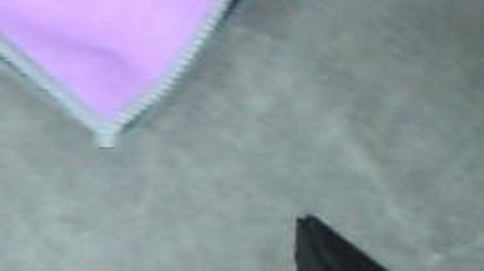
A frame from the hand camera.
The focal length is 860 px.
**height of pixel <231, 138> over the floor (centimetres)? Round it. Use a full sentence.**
Pixel <231, 138> is 0 cm above the floor.

